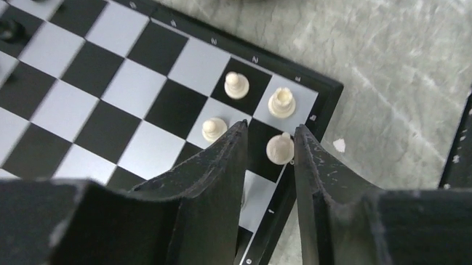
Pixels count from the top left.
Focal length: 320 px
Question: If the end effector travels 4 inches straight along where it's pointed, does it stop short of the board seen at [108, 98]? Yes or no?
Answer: No.

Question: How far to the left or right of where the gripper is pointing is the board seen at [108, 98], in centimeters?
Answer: Left: 10.9 centimeters.

